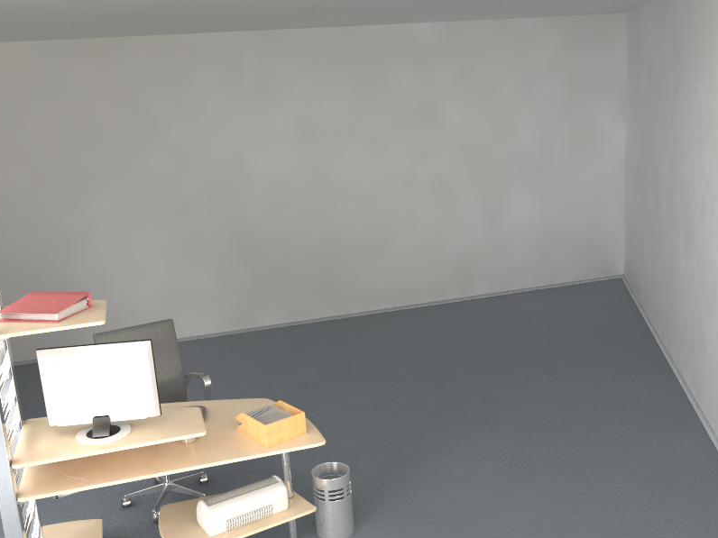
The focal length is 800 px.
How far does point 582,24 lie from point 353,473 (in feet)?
19.5

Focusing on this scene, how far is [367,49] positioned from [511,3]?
179 centimetres

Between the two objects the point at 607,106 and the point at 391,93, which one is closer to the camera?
the point at 391,93

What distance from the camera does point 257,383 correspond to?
679 centimetres

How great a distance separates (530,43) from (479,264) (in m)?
2.44

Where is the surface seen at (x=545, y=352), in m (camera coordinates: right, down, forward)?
(1.65, 0.74, 7.05)

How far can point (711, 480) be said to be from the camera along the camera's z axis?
465 cm

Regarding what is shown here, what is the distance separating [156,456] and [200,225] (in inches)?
176

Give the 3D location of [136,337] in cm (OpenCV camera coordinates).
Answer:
(-136, 42, 489)

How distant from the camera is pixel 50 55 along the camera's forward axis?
7338 mm

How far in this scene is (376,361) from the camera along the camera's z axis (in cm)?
713

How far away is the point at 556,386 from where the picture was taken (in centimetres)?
627

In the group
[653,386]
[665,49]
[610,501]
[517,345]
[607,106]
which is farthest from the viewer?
[607,106]

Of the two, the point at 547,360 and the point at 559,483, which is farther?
the point at 547,360

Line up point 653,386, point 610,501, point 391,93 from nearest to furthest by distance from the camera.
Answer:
point 610,501
point 653,386
point 391,93

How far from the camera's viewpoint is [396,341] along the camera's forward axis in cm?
765

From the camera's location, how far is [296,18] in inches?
270

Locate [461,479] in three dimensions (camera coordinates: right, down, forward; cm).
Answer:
(63, 130, 487)

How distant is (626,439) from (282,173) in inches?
172

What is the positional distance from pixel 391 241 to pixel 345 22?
2.31 m

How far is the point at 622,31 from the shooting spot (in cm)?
891

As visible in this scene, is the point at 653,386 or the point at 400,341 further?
the point at 400,341

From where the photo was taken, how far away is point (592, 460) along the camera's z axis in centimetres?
500
